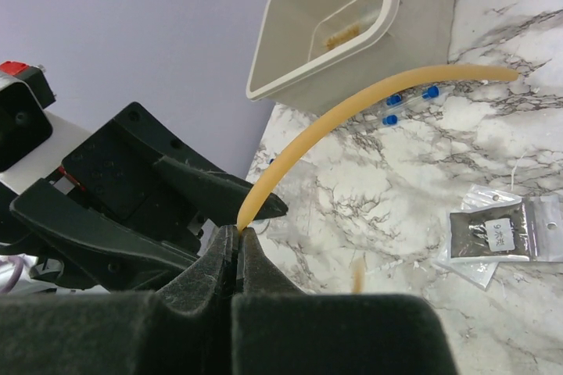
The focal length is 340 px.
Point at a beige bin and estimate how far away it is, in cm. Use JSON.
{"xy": [307, 77], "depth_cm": 45.8}
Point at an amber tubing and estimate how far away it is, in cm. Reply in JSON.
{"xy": [362, 101], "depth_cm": 14.0}
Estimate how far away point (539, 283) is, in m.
0.29
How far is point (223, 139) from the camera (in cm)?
81.2
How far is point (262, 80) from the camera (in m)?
0.58
